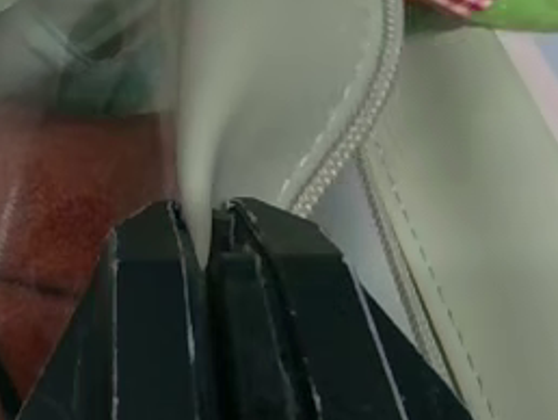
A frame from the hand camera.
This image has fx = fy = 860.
Work out how far pixel (507, 72) is from the camera's viewpoint. Use cm.
The depth is 15.8 cm.
Which is the closer of the two, pixel (11, 50) or pixel (485, 228)?
pixel (485, 228)
So is pixel (171, 375) further from the camera than 10 cm, would you say? Return a boolean.
false
How far is pixel (245, 182) away from pixel (507, 72) in cm?
Just about 7.2 cm.
Which is more close to camera, pixel (245, 182) or pixel (427, 178)?
That would be pixel (245, 182).
